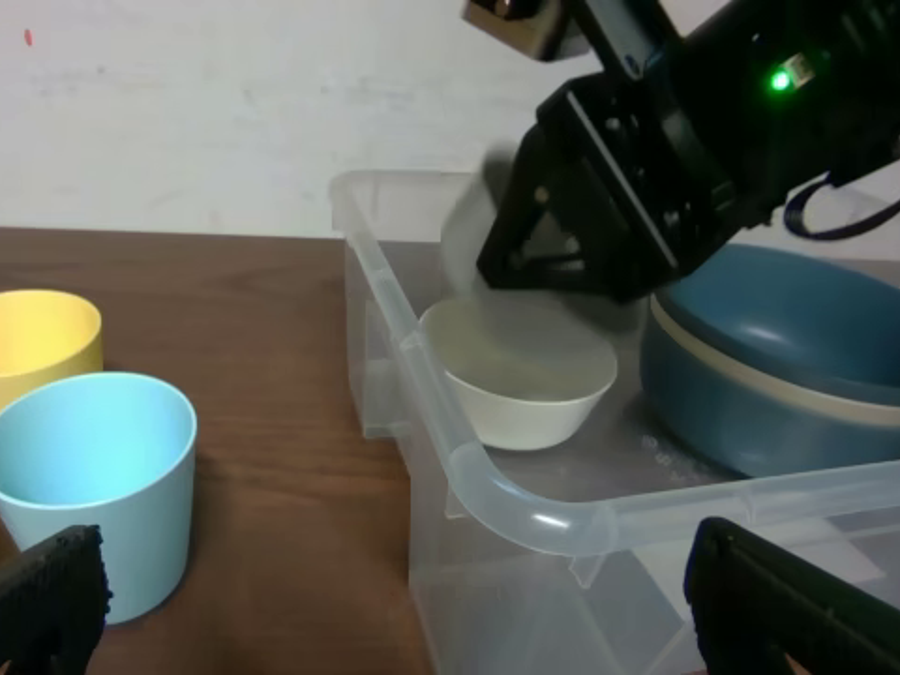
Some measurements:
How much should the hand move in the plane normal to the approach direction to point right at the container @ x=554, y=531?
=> Right: 0.043 metres, down: 0.037 metres
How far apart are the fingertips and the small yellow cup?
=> 0.293 metres
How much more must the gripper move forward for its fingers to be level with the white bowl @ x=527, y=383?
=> 0.247 metres
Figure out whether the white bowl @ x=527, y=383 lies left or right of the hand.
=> Right
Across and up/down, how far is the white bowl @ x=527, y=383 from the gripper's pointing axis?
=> Right: 0.086 metres, down: 0.113 metres
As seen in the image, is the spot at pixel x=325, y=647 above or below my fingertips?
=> Below
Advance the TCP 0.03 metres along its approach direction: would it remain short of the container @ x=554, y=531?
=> Yes
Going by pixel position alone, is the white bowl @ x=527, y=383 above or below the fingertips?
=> Above
